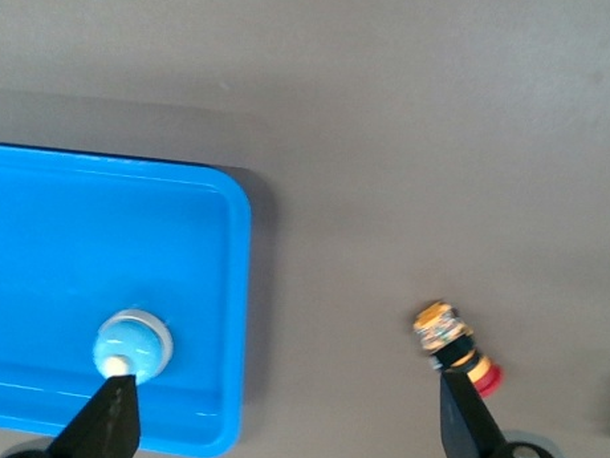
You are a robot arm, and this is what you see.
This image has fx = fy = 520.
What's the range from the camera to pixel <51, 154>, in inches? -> 15.8 in
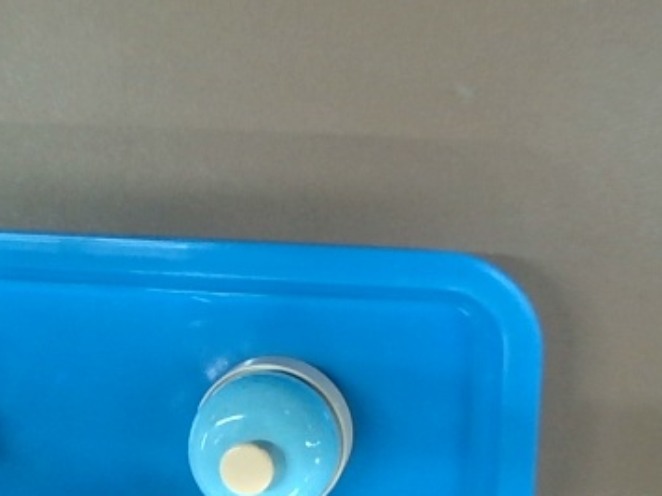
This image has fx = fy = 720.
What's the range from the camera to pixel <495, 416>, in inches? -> 10.4 in
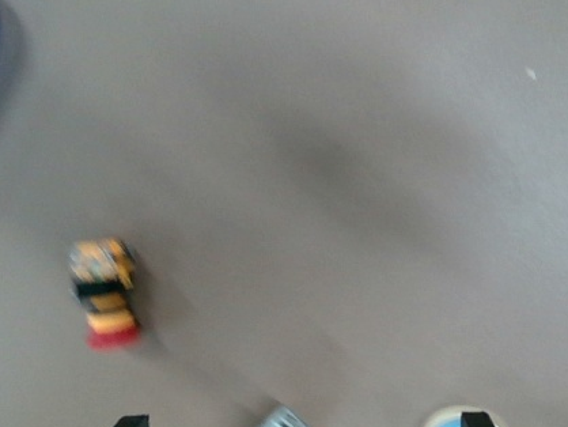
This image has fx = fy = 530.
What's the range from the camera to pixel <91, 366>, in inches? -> 17.4 in
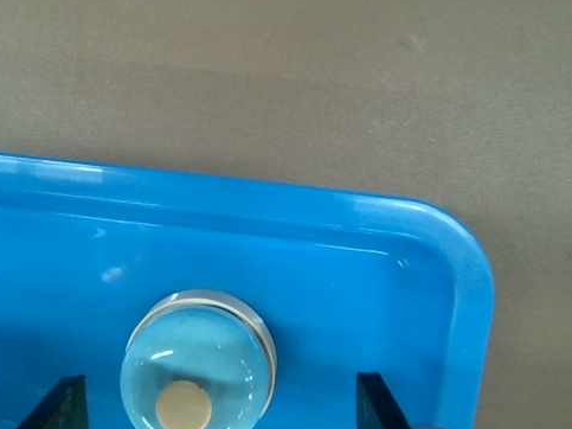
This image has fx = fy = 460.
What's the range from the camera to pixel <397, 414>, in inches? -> 4.8 in
